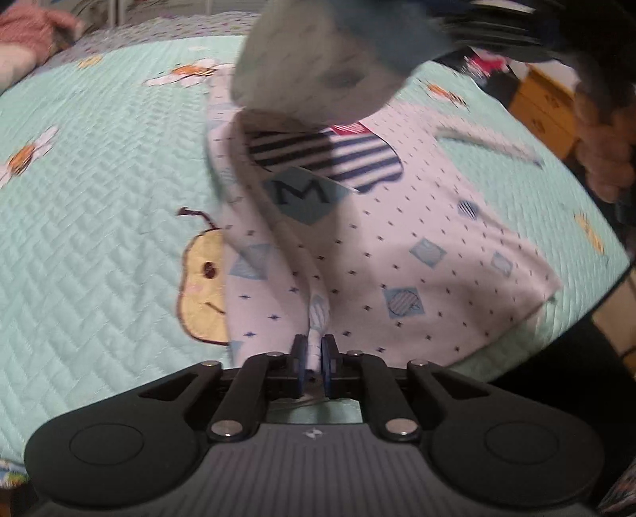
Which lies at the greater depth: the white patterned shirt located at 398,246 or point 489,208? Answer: Point 489,208.
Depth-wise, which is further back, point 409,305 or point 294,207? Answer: Point 294,207.
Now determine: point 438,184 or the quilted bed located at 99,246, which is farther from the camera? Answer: Point 438,184.
